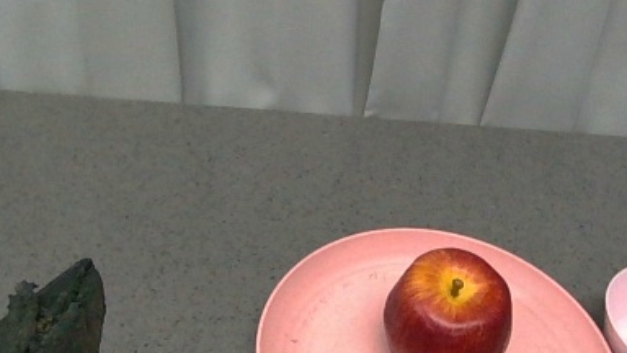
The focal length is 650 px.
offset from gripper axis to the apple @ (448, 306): 0.07 meters to the right and 0.20 meters down
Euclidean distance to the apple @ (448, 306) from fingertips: 0.30 meters
